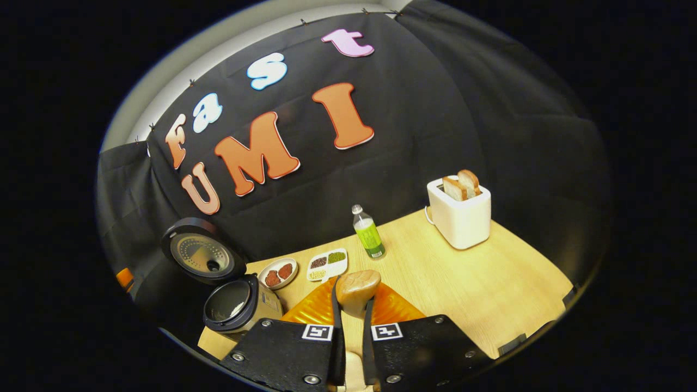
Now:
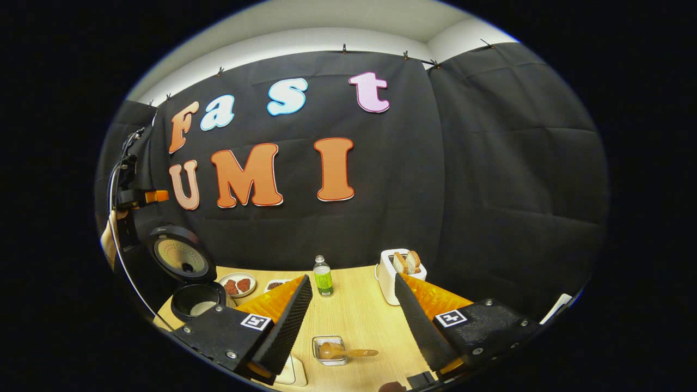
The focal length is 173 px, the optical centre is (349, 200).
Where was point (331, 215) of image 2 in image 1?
[357, 162]
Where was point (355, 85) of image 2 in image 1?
[330, 41]
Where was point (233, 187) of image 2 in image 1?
[246, 169]
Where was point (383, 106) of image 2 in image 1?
[367, 50]
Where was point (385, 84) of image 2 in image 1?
[359, 34]
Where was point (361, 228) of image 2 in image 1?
[396, 172]
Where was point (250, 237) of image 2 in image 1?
[280, 215]
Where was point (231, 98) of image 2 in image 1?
[213, 95]
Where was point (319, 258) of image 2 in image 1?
[356, 208]
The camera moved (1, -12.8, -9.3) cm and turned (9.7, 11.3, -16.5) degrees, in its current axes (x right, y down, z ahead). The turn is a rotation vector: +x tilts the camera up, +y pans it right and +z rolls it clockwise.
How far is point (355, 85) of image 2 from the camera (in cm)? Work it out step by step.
Match in image 1: (330, 41)
Lens distortion: too large to triangulate
Depth ≈ 68.3 cm
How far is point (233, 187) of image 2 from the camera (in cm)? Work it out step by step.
Match in image 1: (246, 169)
Lens distortion: too large to triangulate
Depth ≈ 69.3 cm
